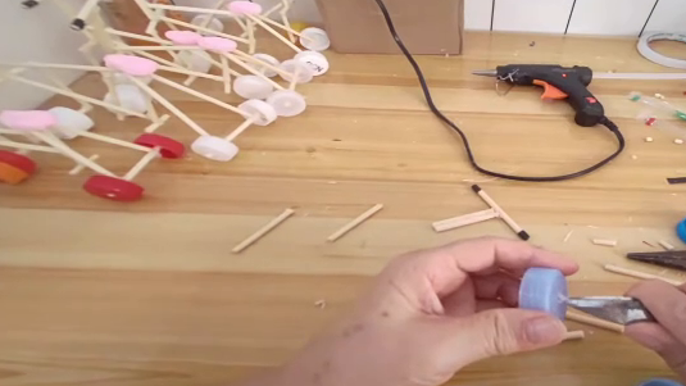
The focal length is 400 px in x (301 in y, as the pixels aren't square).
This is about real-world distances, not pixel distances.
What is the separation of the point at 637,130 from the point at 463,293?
0.878 feet

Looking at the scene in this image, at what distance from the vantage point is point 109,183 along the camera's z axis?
35.5 centimetres

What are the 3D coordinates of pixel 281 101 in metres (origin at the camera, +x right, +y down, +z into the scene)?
(-0.052, -0.110, 0.390)

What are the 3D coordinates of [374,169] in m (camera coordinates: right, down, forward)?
(0.026, -0.026, 0.342)

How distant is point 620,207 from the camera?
262mm

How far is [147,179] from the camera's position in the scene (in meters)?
0.40

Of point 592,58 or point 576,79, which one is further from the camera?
point 592,58

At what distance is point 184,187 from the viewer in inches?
14.83

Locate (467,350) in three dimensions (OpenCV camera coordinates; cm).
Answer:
(4.8, 8.1, 15.8)

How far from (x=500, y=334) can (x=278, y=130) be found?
308 mm

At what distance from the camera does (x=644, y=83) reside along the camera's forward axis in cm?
34.1

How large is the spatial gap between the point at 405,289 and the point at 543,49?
42.6 cm

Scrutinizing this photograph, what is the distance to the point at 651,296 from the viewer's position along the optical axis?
0.15 meters

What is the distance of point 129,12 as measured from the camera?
0.47 meters

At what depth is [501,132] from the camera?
1.099ft

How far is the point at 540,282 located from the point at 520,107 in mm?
271

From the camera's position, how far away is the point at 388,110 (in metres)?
0.39

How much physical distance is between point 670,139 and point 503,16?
11.49 inches

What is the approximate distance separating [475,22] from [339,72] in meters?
0.20
